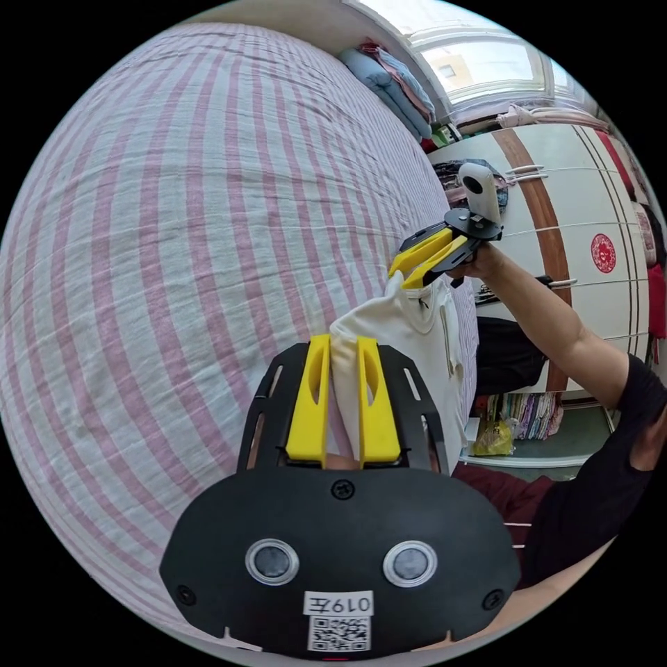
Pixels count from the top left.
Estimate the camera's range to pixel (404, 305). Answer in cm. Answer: 34.8 centimetres
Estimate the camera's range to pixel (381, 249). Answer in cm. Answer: 33.5 centimetres
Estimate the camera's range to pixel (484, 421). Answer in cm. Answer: 212.7 centimetres
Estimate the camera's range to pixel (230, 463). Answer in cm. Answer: 14.2 centimetres
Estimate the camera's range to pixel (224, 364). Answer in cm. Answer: 15.4 centimetres
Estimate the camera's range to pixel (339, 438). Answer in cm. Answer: 24.1 centimetres
